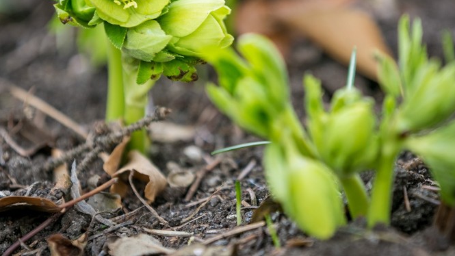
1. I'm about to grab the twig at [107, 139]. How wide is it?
6 millimeters.
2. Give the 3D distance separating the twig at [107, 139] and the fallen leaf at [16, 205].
57 millimeters.
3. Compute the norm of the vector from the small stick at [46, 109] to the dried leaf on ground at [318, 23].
184 millimeters.
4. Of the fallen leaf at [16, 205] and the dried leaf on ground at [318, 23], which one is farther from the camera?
The dried leaf on ground.
